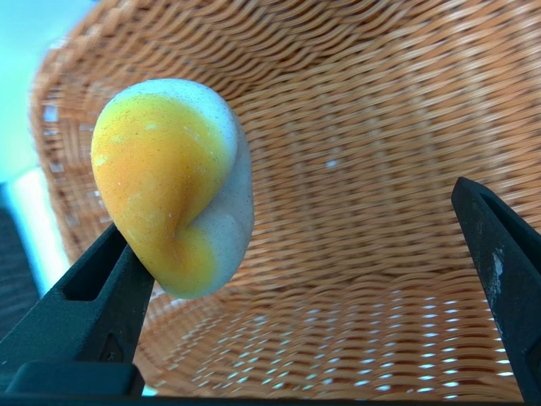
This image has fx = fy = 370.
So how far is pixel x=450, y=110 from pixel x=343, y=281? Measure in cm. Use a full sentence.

The straight-line distance between pixel x=450, y=110 and pixel x=343, y=281 is 10.2 cm.

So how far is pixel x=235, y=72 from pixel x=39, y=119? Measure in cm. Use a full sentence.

The straight-line distance between pixel x=235, y=72 and pixel x=39, y=119 is 10.6 cm.

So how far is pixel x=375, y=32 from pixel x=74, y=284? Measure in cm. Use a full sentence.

The straight-line distance between pixel x=375, y=32 and pixel x=74, y=284 is 16.2 cm.

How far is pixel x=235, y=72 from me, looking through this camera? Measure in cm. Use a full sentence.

Pixel x=235, y=72 sits 19.7 cm from the camera.

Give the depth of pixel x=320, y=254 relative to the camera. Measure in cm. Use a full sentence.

From the viewpoint of this photo, pixel x=320, y=254 is 20.5 cm away.

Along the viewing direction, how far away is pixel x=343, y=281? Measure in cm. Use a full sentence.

Pixel x=343, y=281 appears at a camera distance of 20.1 cm.

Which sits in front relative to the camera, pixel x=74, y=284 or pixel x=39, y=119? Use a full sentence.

When pixel x=74, y=284 and pixel x=39, y=119 are compared by distance to the camera, the closer is pixel x=74, y=284.

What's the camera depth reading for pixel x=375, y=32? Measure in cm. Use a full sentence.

The picture puts pixel x=375, y=32 at a depth of 17.0 cm.

